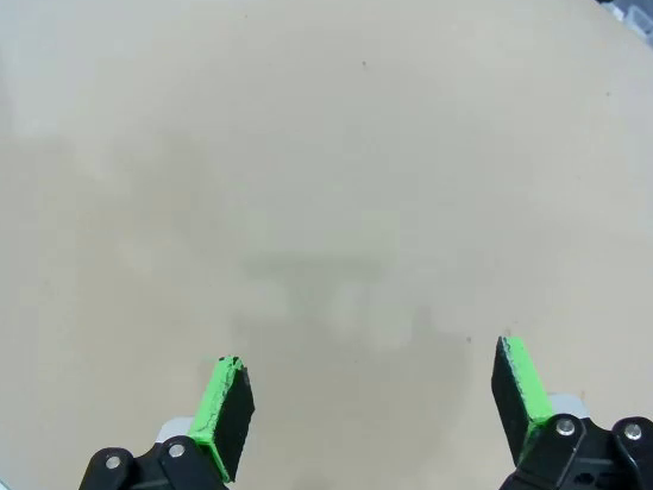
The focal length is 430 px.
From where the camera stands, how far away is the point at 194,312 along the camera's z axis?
25.8 centimetres

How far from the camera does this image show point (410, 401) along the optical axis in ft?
0.81

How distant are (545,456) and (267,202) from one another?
0.738 feet

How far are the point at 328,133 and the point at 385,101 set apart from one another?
0.152ft

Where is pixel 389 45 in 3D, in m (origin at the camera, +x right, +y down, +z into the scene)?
(0.046, -0.146, 0.293)

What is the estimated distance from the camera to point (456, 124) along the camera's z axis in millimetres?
282

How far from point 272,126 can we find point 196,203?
72mm

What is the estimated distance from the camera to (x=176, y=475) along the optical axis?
82mm

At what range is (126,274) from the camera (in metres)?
0.26

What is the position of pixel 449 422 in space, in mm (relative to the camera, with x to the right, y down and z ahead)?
(76, 109, 246)

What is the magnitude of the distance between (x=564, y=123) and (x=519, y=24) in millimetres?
93

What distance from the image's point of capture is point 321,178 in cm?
27.5

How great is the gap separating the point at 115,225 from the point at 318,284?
14.3 cm

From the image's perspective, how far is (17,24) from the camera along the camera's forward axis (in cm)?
31.0

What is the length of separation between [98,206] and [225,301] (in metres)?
0.12

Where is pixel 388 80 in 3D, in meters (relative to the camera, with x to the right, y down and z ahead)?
(0.044, -0.116, 0.288)

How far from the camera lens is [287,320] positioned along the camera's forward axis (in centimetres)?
25.7

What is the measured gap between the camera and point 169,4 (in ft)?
1.01
